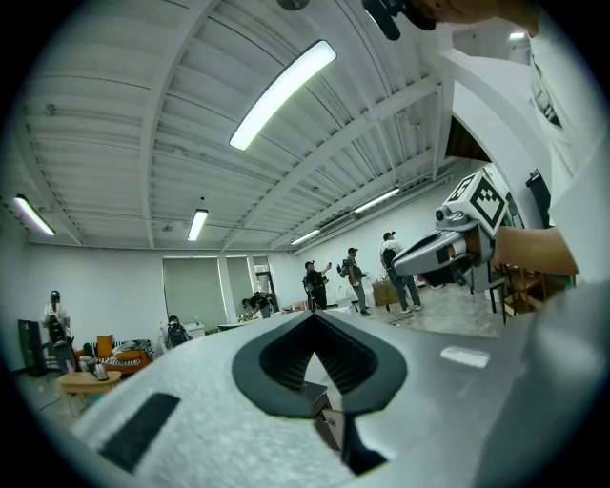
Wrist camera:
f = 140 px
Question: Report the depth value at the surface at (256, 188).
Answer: Close to 2353 mm.

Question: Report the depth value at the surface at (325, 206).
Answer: Close to 3733 mm.

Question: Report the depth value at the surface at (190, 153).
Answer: Close to 1290 mm.

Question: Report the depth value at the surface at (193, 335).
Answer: Close to 2293 mm.

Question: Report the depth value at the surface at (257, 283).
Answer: Close to 4390 mm.

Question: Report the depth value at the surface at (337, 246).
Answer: Close to 5254 mm.

